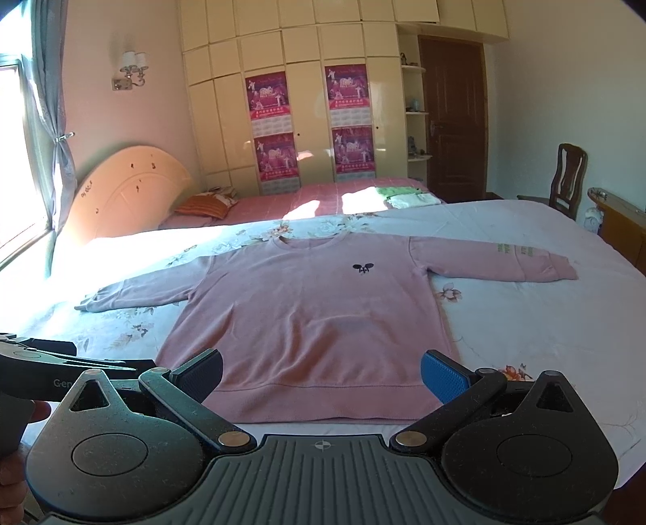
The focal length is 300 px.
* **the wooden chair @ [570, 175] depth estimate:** 1801 millimeters
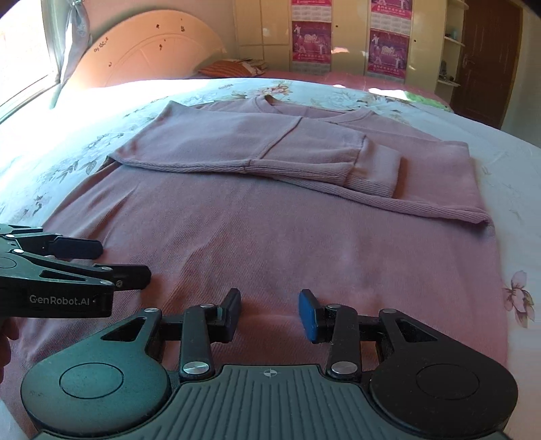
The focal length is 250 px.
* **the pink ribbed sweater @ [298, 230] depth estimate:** 199 millimeters
